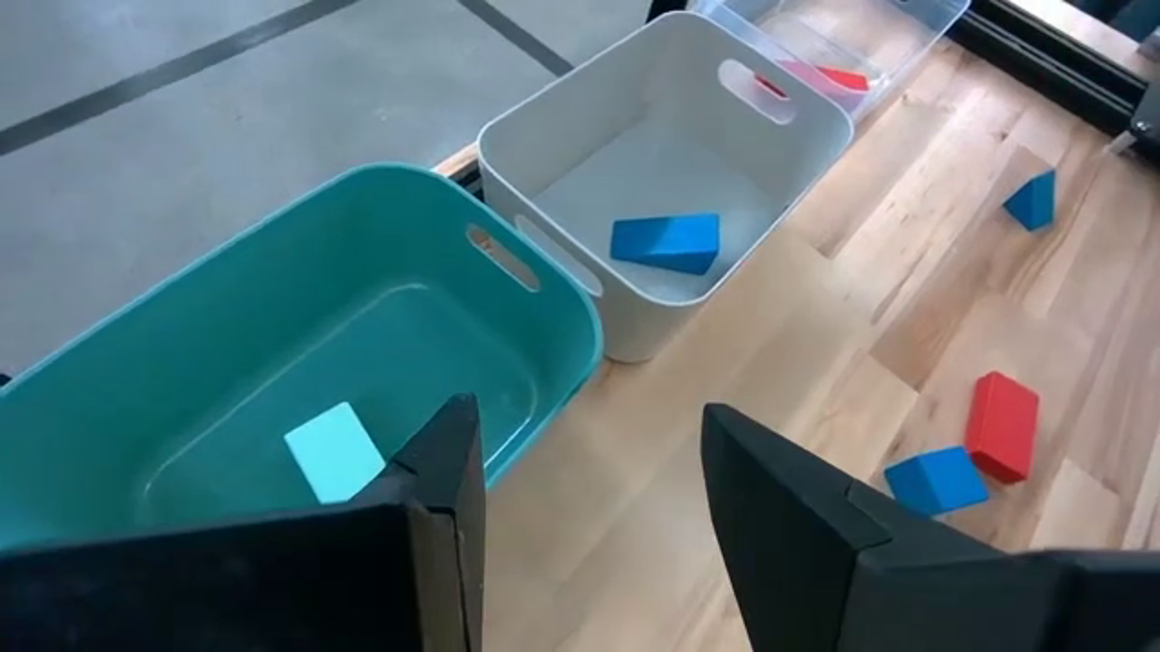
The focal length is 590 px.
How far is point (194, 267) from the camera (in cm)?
23.1
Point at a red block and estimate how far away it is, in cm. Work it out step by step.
Pixel: (1005, 408)
Edges: (969, 423), (1034, 431)
Size in pixels = √((1034 − 969)² + (431 − 423)²) = 65 px
Real size ≈ 3.6 cm
Depth = focal length × real size ÷ size in pixels = 590 × 3.6 ÷ 65 = 32.7 cm
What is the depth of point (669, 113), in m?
0.41
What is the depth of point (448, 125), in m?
1.56
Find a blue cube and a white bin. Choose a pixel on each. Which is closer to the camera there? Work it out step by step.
Blue cube: at (936, 482), depth ≈ 29.8 cm
White bin: at (655, 136), depth ≈ 41.4 cm
Compare the depths: 29.8 < 41.4
Closer to the camera: blue cube
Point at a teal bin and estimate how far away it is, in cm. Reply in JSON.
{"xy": [381, 305], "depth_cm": 31.8}
